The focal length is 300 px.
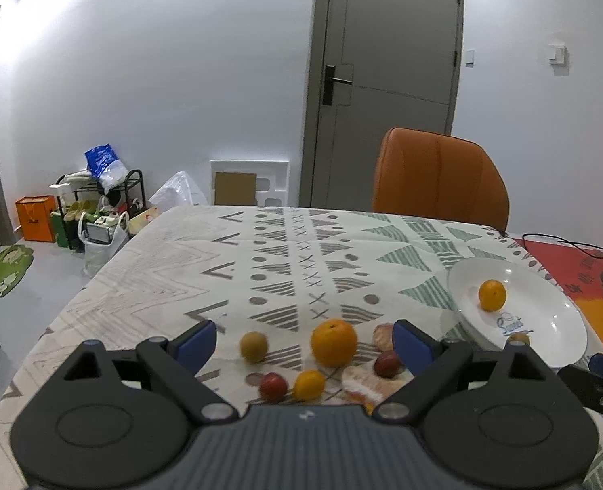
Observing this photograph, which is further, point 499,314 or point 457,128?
point 457,128

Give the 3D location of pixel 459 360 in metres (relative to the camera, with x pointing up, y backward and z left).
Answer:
(-0.036, -0.078, -0.049)

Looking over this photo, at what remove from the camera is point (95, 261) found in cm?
141.3

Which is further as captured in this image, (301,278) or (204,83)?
(204,83)

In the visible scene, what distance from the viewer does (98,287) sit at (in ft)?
1.00

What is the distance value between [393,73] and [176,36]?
125.7 centimetres

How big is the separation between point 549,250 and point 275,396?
0.67 metres

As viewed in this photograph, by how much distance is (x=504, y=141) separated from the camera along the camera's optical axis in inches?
43.44

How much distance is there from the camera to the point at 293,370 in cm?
24.3

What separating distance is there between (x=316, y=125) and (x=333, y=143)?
0.464 feet

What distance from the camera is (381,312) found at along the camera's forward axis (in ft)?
1.03

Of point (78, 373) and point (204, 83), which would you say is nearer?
point (78, 373)

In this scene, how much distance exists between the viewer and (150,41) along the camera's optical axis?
1286 mm

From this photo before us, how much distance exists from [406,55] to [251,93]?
909mm

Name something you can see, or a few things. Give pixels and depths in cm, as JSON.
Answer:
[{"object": "big orange", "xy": [334, 343], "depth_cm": 24.0}, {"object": "plate", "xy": [551, 326], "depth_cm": 27.4}]

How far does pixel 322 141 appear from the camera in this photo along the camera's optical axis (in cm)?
163.4

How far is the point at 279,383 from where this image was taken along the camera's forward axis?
8.19 inches

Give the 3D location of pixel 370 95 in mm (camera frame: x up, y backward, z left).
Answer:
(844, -1511, -382)
